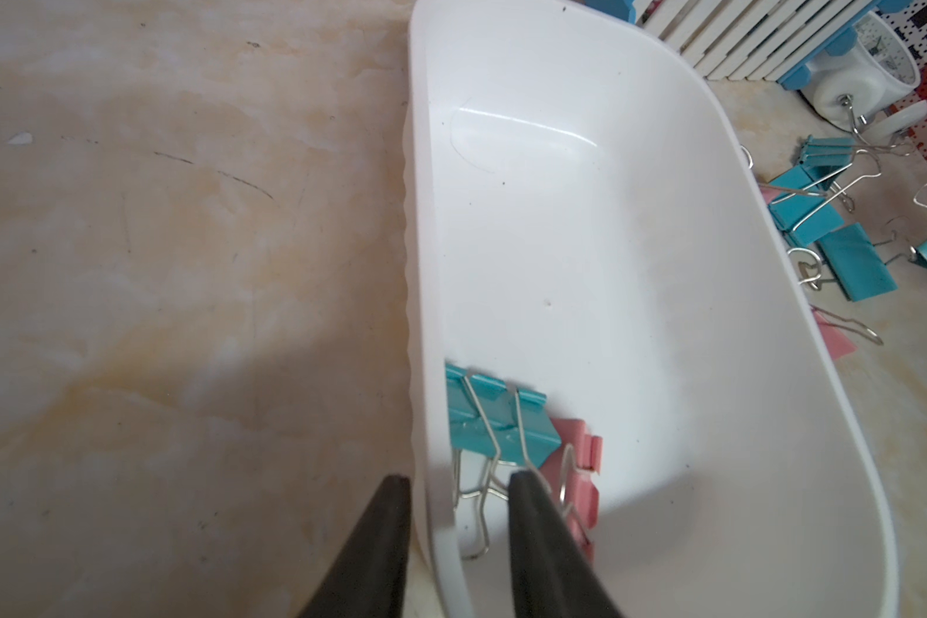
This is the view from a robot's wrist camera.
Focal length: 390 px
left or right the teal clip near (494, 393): Right
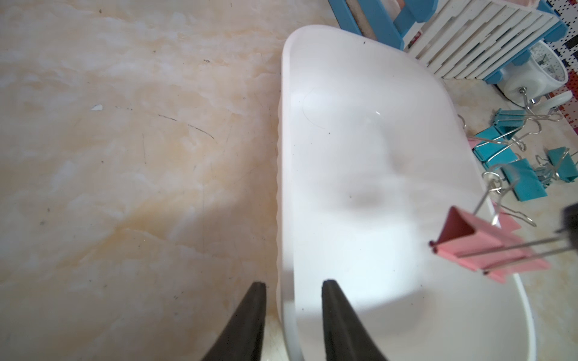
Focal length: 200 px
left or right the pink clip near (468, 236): Right
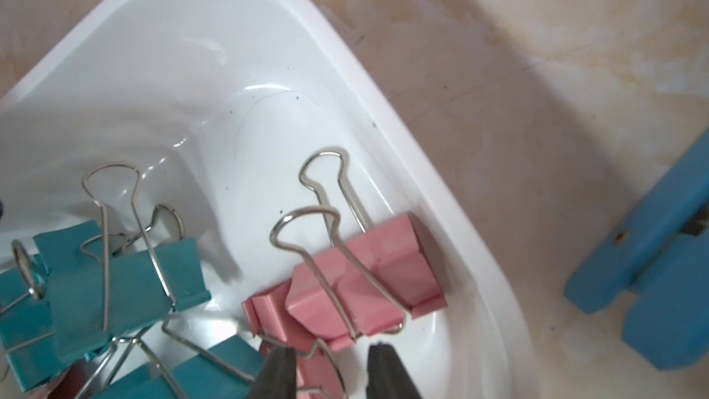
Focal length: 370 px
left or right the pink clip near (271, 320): Left
